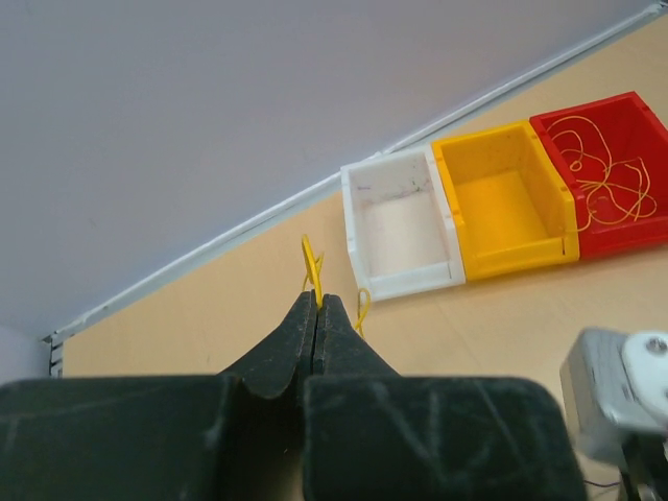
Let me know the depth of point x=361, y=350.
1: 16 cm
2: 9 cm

2: 9 cm

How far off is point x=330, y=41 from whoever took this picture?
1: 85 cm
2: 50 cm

2: 50 cm

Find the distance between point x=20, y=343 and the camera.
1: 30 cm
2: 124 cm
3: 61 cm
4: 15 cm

3: 61 cm

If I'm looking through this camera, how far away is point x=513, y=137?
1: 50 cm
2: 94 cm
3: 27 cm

1: 50 cm

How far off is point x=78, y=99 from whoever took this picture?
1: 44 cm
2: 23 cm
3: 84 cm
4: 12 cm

1: 44 cm

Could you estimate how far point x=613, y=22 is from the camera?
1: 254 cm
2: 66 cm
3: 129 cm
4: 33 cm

2: 66 cm

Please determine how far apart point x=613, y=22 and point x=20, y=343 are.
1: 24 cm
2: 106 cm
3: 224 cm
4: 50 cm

2: 106 cm

